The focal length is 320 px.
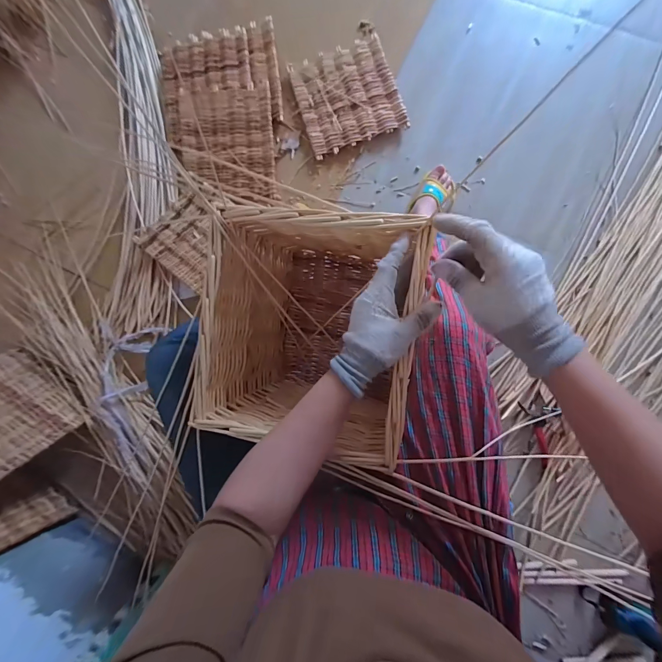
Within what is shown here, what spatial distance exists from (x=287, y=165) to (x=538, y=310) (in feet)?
2.638

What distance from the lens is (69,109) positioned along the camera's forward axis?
98.5cm

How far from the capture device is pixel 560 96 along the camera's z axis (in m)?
0.827

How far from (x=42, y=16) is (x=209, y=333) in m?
1.308

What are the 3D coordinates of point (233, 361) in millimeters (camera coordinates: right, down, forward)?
(-157, 49, 522)

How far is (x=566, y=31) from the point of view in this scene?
2.705 feet

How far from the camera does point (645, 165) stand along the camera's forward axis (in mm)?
775

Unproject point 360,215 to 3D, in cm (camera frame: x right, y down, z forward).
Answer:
(3.6, -13.7, 38.4)

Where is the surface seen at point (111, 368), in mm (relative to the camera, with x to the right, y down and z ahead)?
(-569, 97, 841)

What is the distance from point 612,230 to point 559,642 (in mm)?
959

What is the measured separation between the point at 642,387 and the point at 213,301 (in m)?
0.944

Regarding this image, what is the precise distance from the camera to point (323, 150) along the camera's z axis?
2.859 ft

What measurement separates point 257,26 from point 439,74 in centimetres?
52.0

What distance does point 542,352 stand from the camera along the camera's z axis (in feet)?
0.985

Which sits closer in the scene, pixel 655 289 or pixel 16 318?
pixel 655 289

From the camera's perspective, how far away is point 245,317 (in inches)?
21.05

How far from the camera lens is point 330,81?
34.68 inches

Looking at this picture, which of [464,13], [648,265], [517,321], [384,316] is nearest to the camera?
[517,321]

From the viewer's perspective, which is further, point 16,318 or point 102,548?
point 16,318

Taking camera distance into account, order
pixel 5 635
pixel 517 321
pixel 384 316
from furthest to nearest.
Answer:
pixel 5 635 > pixel 384 316 > pixel 517 321

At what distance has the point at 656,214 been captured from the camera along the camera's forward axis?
751 mm

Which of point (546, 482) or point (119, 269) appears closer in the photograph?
point (546, 482)

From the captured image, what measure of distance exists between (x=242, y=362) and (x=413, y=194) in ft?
2.070
